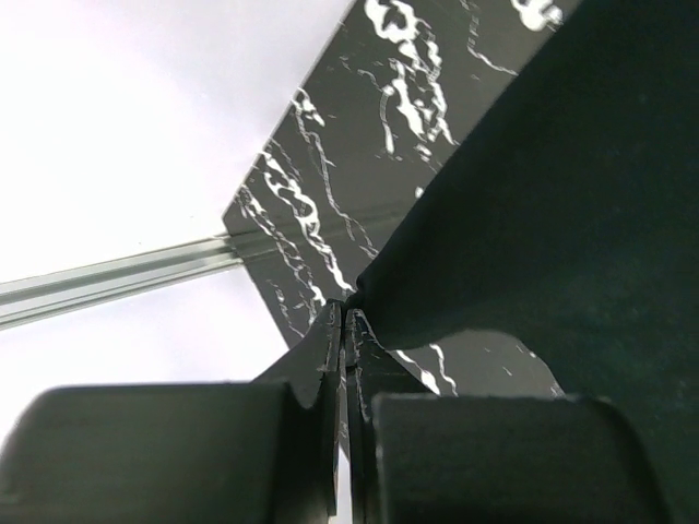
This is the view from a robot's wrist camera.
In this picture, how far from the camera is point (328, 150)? 12.8 inches
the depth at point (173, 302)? 17.4 inches
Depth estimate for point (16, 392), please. 13.2 inches
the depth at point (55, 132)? 9.8 inches
